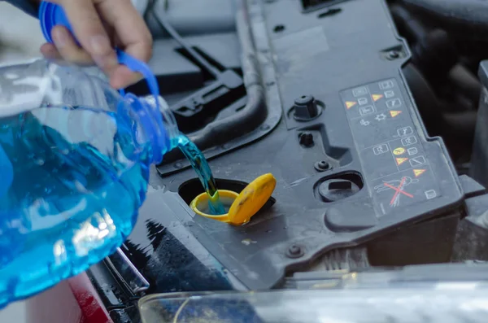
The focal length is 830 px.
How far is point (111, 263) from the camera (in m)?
0.74
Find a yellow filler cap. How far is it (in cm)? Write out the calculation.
Location: (239, 202)
Endpoints: (198, 214), (276, 185)
Size in pixels = sqrt((276 - 198)^2 + (214 - 185)^2) = 83 px
Real size: about 7.4 cm
Distance = focal length * real size / size in pixels = 830 * 7.4 / 83 = 74.0 cm
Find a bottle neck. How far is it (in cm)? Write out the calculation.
Location: (155, 124)
Endpoints: (144, 97), (167, 151)
Size in pixels = sqrt((167 - 144)^2 + (151 - 97)^2) = 59 px
Real size: about 5.2 cm
Distance = focal length * real size / size in pixels = 830 * 5.2 / 59 = 73.2 cm
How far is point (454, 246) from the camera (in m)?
0.71
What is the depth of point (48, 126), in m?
0.80
